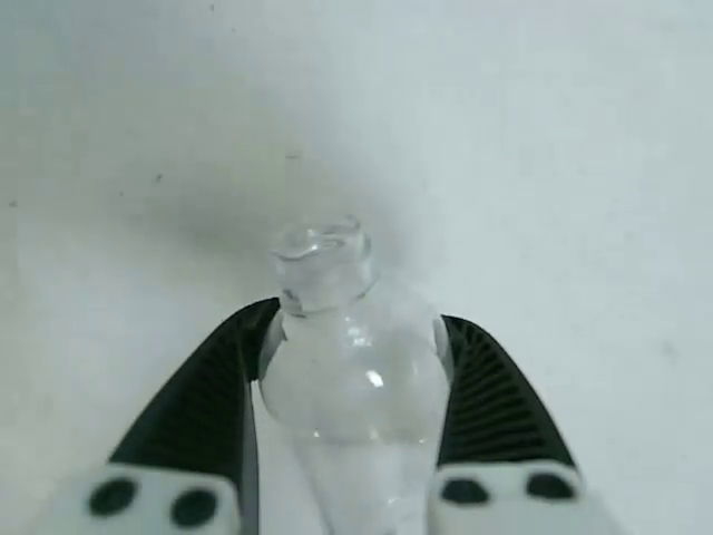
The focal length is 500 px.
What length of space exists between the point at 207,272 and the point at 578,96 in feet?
0.36

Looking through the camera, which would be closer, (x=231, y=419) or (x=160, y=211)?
(x=231, y=419)

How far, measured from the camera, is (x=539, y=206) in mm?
134

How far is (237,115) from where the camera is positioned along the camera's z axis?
129 millimetres

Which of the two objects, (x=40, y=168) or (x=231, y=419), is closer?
(x=231, y=419)

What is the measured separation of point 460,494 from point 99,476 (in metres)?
0.06

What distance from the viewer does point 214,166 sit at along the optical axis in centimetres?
13.5

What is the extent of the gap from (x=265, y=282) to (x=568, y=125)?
0.09m

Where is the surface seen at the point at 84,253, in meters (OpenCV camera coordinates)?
(-0.083, -0.004, 0.148)

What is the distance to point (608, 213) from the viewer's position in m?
0.13

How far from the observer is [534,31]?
11.7cm

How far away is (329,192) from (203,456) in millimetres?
75

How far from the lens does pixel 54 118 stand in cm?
13.3

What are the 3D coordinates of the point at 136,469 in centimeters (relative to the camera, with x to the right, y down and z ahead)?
(-3.6, 3.2, 7.9)

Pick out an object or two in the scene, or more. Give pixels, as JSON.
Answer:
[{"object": "bottle", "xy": [351, 380]}]

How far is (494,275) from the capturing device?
0.14m

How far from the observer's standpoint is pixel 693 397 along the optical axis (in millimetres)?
156
